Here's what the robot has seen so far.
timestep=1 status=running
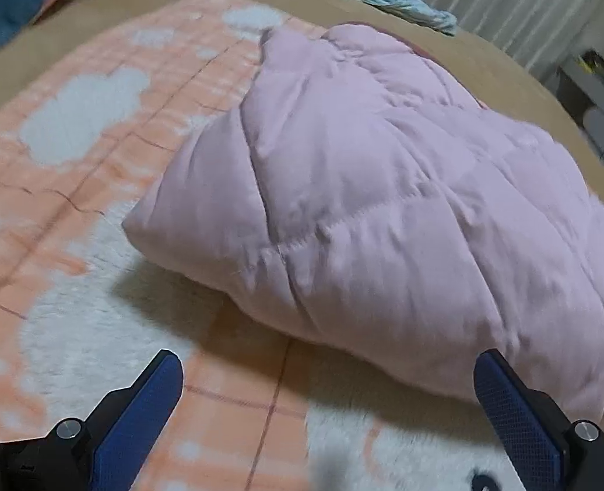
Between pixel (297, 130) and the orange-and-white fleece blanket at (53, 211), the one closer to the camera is pixel (297, 130).
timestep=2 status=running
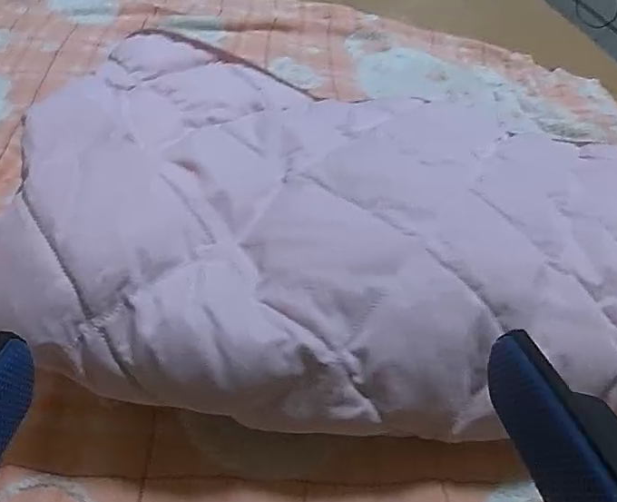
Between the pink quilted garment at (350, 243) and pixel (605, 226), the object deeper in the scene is pixel (605, 226).
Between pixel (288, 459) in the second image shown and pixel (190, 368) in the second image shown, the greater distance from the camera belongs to pixel (288, 459) in the second image shown.
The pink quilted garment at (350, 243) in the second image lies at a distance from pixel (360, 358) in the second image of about 55 mm.
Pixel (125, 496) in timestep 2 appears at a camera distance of 247 mm.
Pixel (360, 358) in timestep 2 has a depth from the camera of 244 mm.
